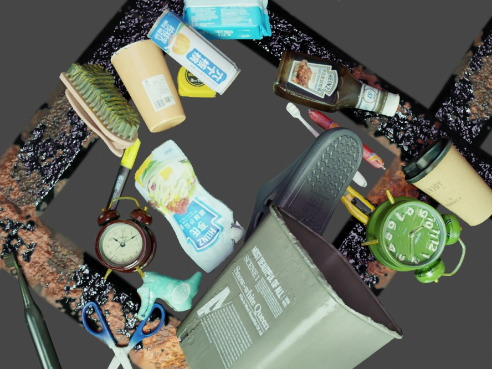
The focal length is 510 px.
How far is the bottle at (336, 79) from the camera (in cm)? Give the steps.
Opposite edges: (277, 72), (399, 105)
Actual span parallel to the image plane ≈ 19.9 cm
Span in pixels = √((399 − 277)² + (105 − 72)²) = 126 px
Distance from the camera = focal length × actual span / span in pixels = 510 × 19.9 / 126 = 80.5 cm
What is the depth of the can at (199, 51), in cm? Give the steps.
Opposite edges: (156, 21), (232, 83)
Actual span parallel to the image plane ≈ 14.6 cm
Span in pixels = √((232 − 156)² + (83 − 21)²) = 98 px
Distance from the camera = focal length × actual span / span in pixels = 510 × 14.6 / 98 = 76.0 cm
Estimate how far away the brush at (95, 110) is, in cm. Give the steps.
Opposite edges: (71, 64), (132, 146)
Actual span parallel to the image plane ≈ 15.3 cm
Span in pixels = √((132 − 71)² + (146 − 64)²) = 102 px
Distance from the camera = focal length × actual span / span in pixels = 510 × 15.3 / 102 = 76.5 cm
